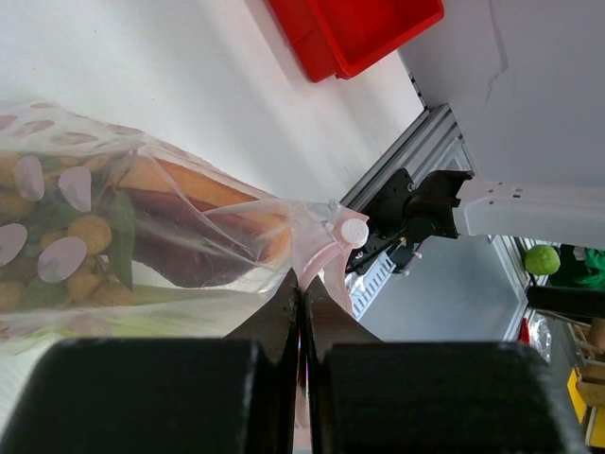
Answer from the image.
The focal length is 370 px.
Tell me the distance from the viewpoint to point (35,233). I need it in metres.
0.296 m
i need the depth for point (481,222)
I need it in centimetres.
45.1 cm
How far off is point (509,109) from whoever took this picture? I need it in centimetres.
66.9 cm
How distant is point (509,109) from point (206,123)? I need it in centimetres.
55.4 cm
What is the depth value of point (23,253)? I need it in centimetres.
29.0 cm
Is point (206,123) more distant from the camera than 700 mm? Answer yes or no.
no
